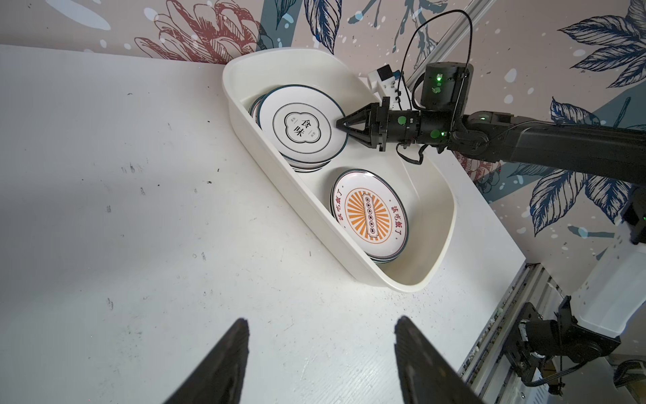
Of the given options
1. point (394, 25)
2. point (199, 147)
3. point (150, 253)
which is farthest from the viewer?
point (394, 25)

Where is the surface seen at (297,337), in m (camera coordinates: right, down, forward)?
(-0.033, 0.181, 0.314)

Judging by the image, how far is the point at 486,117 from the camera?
370mm

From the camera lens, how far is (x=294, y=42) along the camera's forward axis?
54.6 centimetres

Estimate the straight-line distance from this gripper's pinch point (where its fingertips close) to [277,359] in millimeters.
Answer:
252

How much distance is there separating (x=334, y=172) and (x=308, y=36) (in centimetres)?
32.7

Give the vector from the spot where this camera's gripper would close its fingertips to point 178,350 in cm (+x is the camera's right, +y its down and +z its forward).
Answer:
(-15.9, 11.0, 16.0)

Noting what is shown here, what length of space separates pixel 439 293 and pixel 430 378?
0.479 metres

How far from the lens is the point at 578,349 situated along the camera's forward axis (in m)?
0.416

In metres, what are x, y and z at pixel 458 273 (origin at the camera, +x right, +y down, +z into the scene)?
(0.317, 0.165, 0.526)

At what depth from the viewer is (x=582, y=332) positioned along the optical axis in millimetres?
410

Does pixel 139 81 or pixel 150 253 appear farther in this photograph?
pixel 139 81

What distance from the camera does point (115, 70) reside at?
370 mm

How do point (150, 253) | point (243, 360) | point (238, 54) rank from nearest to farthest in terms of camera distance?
point (243, 360)
point (150, 253)
point (238, 54)

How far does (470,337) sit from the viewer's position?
45.5 cm

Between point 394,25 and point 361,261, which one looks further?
point 394,25

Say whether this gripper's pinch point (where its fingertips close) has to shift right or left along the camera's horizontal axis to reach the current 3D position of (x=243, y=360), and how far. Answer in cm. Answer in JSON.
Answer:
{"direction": "left", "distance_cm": 3.0}

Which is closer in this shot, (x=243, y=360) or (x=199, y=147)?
(x=243, y=360)

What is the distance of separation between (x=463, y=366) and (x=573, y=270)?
0.541 m

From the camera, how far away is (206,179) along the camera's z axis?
1.171ft

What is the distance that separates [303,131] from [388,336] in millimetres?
384

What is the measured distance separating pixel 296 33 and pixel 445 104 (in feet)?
1.231

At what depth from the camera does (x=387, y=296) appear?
1.347ft

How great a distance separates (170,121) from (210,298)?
10.72 inches

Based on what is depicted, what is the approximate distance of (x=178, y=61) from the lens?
0.435 m

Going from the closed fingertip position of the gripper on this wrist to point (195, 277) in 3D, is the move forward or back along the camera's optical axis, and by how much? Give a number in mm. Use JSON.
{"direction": "forward", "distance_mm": 198}

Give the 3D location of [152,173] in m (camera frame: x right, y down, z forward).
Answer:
(-0.241, -0.032, 0.325)
